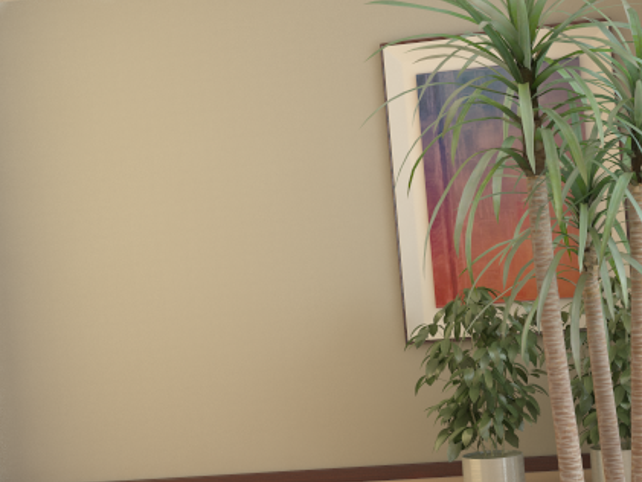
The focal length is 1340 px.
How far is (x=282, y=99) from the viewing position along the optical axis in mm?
7923

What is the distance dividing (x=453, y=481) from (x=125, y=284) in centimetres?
225

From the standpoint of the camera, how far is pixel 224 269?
7.95 meters

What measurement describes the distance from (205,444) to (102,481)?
2.21 feet

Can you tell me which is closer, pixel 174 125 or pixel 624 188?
pixel 624 188

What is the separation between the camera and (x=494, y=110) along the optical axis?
7.74 meters

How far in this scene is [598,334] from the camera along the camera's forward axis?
10.5ft

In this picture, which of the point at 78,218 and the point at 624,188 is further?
the point at 78,218

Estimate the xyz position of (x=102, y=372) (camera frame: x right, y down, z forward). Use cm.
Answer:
(-132, 80, 803)

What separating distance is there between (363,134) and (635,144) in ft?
15.9

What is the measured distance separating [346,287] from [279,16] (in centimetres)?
164

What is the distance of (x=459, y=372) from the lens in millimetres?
6777

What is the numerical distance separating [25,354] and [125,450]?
0.85m

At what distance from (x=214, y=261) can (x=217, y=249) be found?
0.25ft

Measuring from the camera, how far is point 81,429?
26.4 feet

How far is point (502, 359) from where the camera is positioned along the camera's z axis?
6.85 m

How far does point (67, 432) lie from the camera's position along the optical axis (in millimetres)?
8047

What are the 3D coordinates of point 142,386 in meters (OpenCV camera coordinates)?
(-1.07, 0.87, 8.00)

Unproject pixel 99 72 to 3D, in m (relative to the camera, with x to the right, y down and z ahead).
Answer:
(-1.33, -1.01, 8.05)

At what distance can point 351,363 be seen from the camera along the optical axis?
7.86m
